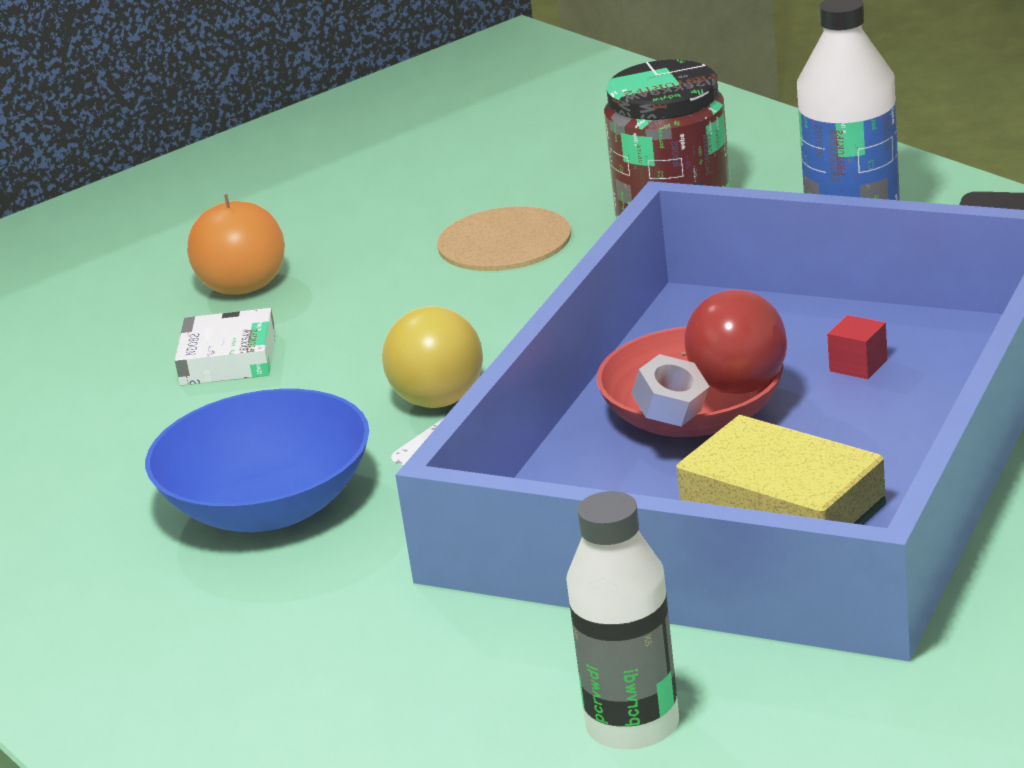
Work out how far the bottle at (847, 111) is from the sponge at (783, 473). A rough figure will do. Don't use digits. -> thirty-five centimetres
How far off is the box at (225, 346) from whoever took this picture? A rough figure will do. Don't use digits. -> one hundred sixty-five centimetres
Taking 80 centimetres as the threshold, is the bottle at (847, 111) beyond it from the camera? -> yes
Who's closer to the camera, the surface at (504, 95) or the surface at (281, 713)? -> the surface at (281, 713)
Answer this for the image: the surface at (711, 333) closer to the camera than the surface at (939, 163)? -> yes
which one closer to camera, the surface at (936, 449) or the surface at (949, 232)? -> the surface at (936, 449)
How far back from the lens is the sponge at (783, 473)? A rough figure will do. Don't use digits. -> one hundred thirty-nine centimetres
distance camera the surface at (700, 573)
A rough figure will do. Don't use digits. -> one hundred thirty-one centimetres
